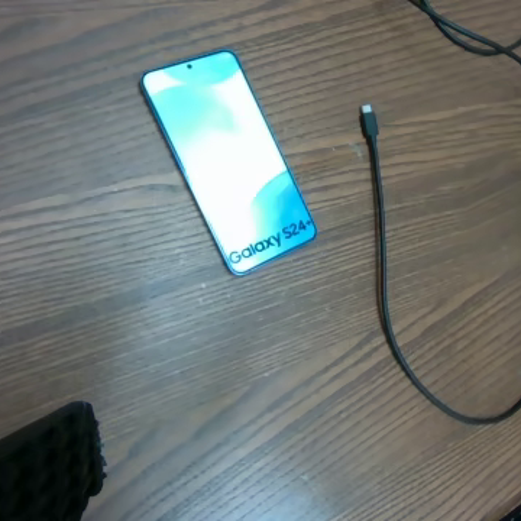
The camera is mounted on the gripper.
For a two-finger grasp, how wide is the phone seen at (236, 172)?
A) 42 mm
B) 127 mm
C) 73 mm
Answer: C) 73 mm
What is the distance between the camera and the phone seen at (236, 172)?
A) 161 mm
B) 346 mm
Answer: B) 346 mm
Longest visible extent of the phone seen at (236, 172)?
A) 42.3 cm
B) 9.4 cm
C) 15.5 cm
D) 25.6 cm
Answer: C) 15.5 cm
